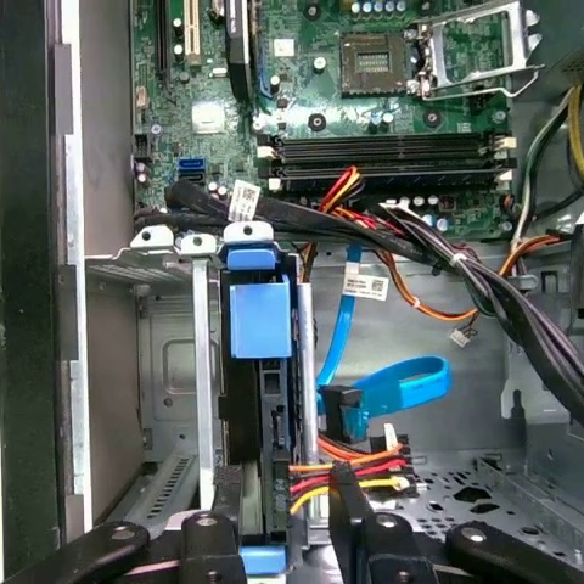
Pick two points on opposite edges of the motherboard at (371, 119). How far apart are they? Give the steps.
Real size ≈ 24.2 cm
Edge pixels: (134, 119), (507, 119)
Size in pixels = 507 − 134 = 373 px
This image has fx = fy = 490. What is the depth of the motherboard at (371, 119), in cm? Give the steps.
Depth = focal length × real size / size in pixels = 490 × 24.2 / 373 = 31.8 cm
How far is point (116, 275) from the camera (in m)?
0.248
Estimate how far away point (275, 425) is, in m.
0.174
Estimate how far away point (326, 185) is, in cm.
29.4
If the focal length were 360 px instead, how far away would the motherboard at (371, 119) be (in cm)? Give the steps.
Depth = focal length × real size / size in pixels = 360 × 24.2 / 373 = 23.4 cm
